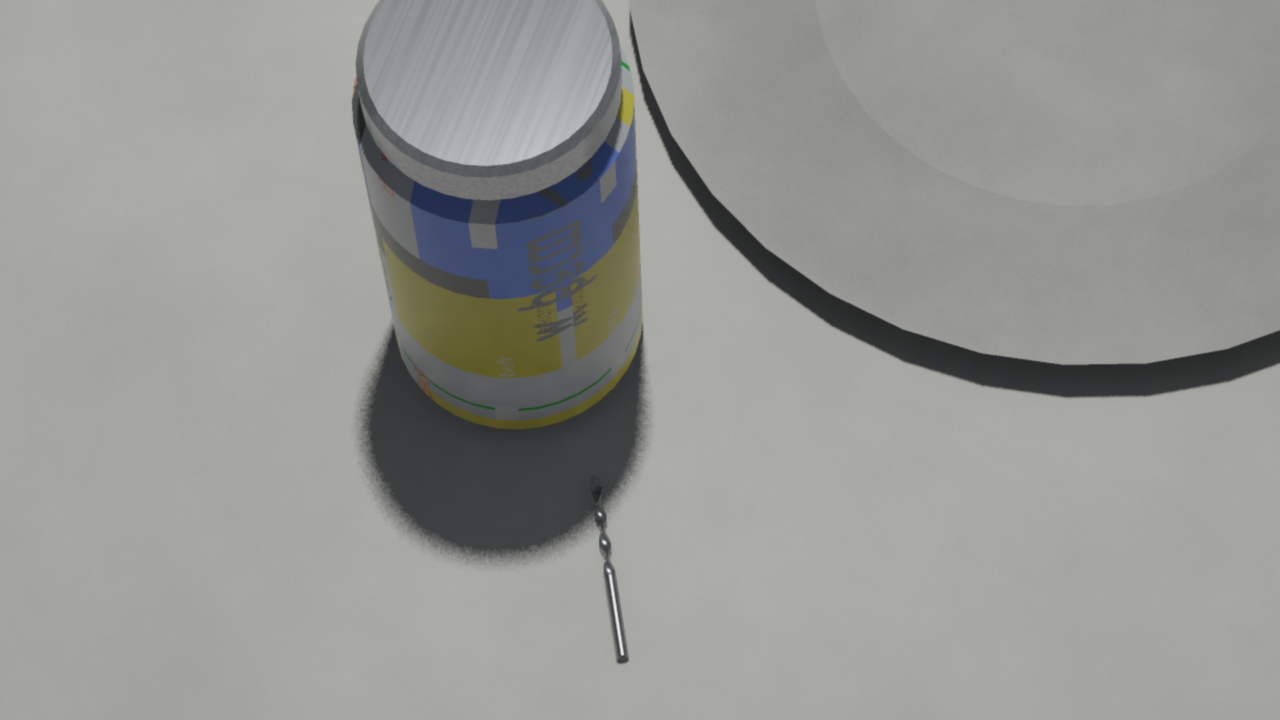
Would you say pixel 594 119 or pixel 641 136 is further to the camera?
pixel 641 136

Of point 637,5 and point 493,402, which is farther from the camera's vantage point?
point 637,5

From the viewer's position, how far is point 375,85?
73.4 centimetres

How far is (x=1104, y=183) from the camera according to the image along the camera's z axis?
0.88 meters

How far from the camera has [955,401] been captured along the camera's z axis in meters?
0.85

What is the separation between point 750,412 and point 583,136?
148mm

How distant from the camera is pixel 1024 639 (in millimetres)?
825

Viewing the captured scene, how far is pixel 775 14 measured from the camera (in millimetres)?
899

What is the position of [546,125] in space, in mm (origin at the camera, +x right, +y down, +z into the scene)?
(-22, -54, 728)

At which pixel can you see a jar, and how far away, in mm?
(503, 200), 738 mm

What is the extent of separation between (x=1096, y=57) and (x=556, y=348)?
0.19 m

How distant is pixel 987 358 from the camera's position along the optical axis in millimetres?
860

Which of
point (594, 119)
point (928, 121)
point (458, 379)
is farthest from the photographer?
point (928, 121)

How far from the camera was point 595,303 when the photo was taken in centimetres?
79.8

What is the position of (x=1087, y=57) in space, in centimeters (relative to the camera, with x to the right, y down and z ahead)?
(12.7, -8.6, 89.5)

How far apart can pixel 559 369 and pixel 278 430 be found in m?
0.09

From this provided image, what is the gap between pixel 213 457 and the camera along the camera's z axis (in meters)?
0.85

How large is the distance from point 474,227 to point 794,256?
0.465ft
